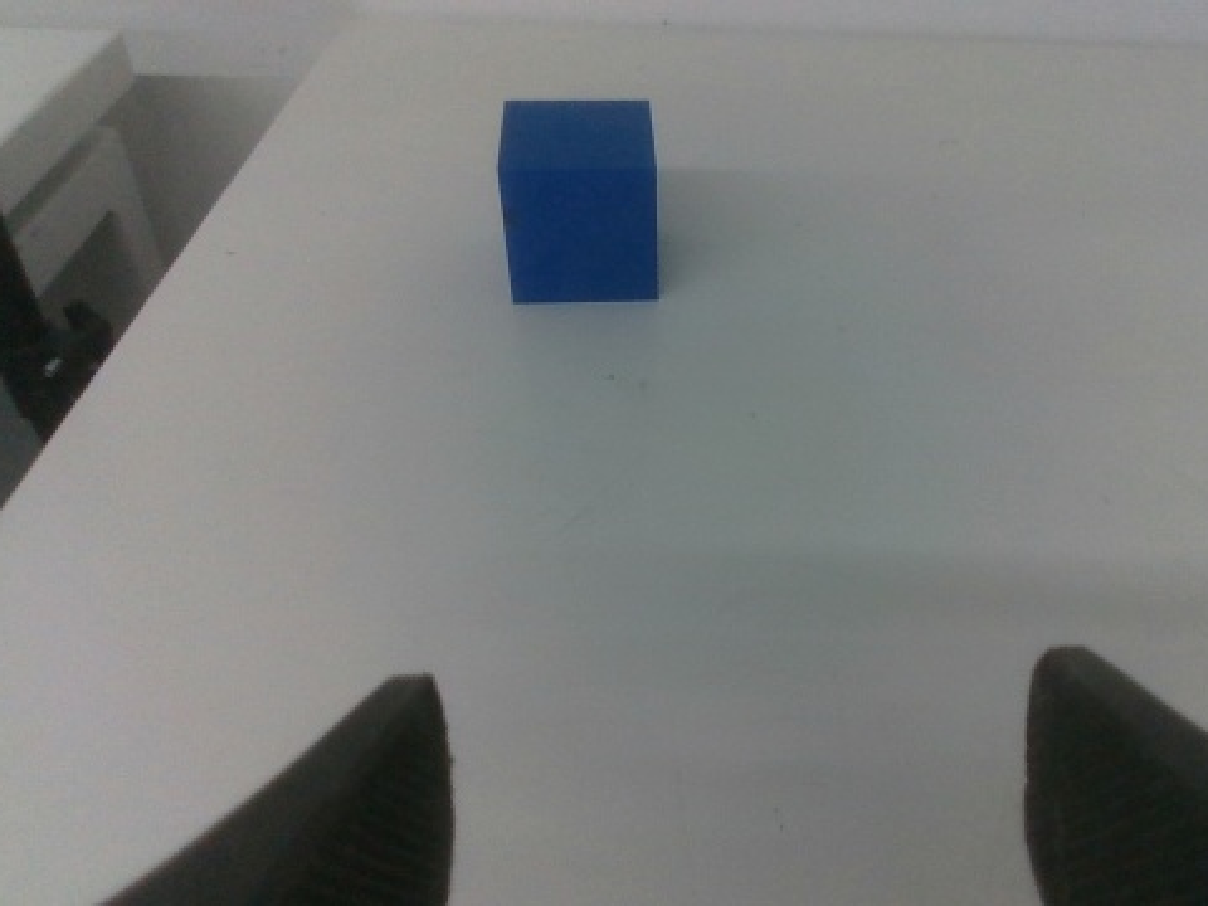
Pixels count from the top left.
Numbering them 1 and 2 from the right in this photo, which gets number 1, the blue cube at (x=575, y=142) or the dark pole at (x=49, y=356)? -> the blue cube
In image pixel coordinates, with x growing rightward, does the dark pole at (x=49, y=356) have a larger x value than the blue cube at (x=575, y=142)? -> no
